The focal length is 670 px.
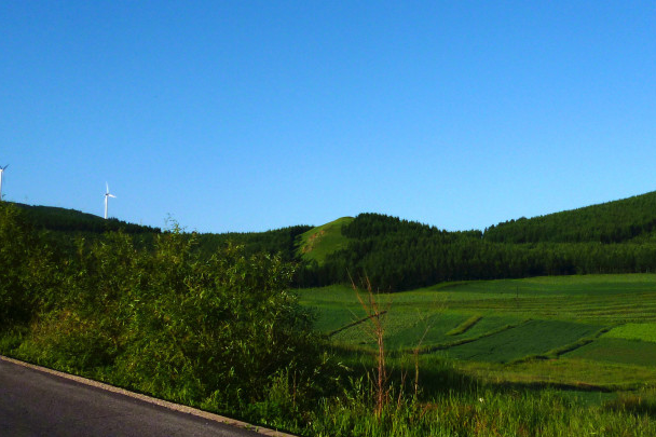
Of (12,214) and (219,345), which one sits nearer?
(219,345)

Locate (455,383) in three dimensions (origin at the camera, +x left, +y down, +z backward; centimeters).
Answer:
(-326, 416, -1732)

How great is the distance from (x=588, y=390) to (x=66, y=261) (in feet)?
80.0

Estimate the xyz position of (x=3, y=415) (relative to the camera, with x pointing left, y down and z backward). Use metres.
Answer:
(4.43, 2.68, -9.60)

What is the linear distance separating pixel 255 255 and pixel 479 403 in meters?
5.02

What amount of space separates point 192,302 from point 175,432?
3.67 meters

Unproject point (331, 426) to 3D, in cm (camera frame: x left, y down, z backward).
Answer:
(-6, 270, -901)

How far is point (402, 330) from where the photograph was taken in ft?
183

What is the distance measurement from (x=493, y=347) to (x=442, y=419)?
4296 cm

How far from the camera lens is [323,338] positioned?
13.9 m

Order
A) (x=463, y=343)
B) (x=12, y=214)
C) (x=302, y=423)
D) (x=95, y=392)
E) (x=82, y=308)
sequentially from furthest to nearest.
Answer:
1. (x=463, y=343)
2. (x=12, y=214)
3. (x=82, y=308)
4. (x=95, y=392)
5. (x=302, y=423)

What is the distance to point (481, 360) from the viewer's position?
4402cm

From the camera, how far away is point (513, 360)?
44.5 m

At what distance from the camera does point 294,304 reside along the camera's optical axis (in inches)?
498

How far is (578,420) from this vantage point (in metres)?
10.4

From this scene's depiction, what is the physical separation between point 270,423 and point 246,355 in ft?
7.36

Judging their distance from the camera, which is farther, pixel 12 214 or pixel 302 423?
pixel 12 214

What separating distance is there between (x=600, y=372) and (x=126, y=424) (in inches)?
1418

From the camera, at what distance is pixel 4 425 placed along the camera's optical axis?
9.02 metres

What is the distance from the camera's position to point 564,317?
68.2 m

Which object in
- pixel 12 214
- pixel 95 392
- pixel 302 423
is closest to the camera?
pixel 302 423

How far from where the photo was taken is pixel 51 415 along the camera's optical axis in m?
9.61

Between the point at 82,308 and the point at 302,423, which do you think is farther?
the point at 82,308
